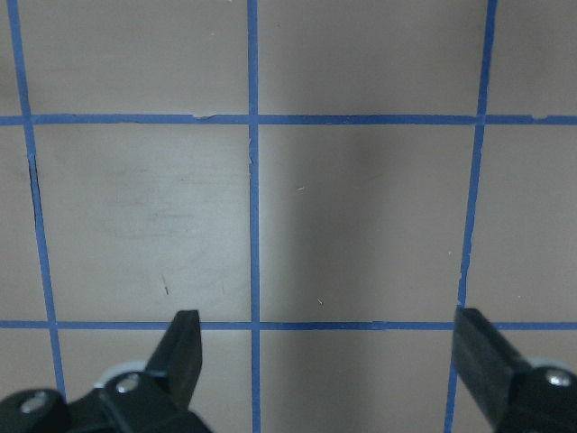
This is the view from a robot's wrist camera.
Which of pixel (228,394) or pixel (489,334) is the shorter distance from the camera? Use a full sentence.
Out of pixel (228,394) and pixel (489,334), closest to the camera is pixel (489,334).
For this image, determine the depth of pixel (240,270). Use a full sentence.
Relative to the camera, pixel (240,270) sits at a depth of 19 in.
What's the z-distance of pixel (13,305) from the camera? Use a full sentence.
From where the picture was taken, pixel (13,305) is about 19 in away.
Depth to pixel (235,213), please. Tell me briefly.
The image puts pixel (235,213) at a depth of 18 in.
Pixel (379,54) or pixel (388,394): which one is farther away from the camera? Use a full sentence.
When pixel (379,54) and pixel (388,394) are compared by camera distance, the farther is pixel (388,394).
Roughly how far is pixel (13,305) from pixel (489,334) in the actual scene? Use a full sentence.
Taking depth into account, pixel (13,305) and pixel (489,334) are 21 in apart.
